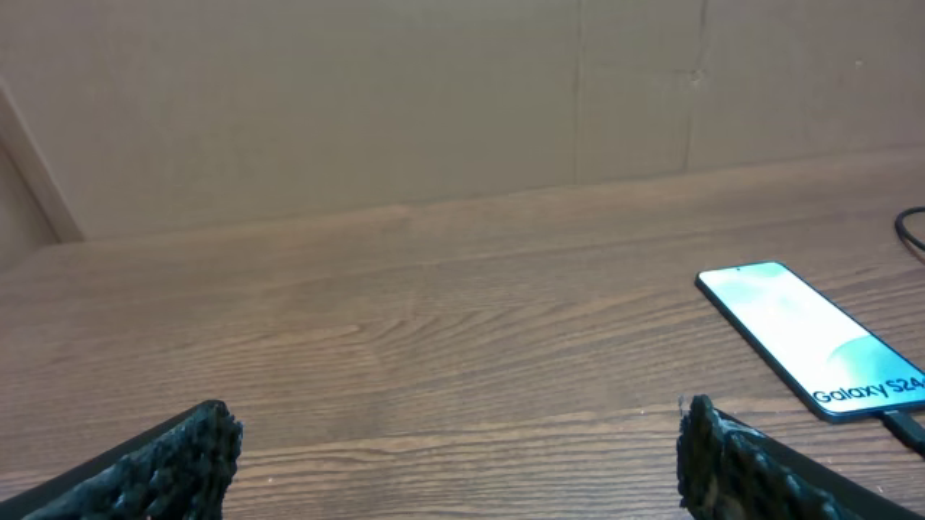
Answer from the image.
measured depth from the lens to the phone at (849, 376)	0.290 m
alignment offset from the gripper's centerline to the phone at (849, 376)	right: 0.241 m / down: 0.120 m
